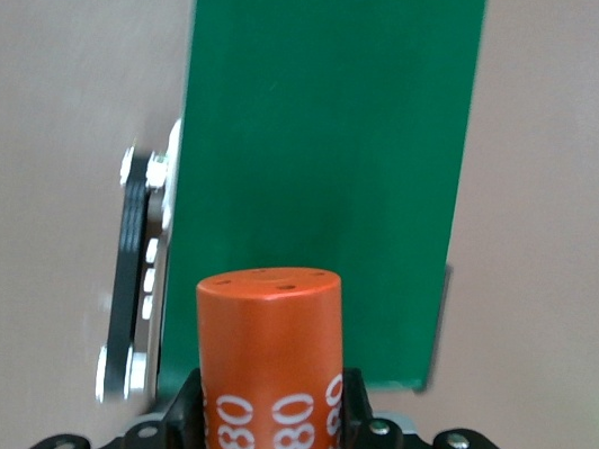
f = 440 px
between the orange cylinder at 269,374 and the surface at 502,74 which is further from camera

surface at 502,74

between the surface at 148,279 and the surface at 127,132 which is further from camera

surface at 127,132

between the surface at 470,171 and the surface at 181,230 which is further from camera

surface at 470,171

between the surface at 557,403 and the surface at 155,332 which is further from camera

surface at 557,403

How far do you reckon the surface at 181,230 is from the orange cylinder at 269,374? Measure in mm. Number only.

106

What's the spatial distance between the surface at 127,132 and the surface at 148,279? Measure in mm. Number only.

96

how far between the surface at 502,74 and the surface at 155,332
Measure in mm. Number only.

290

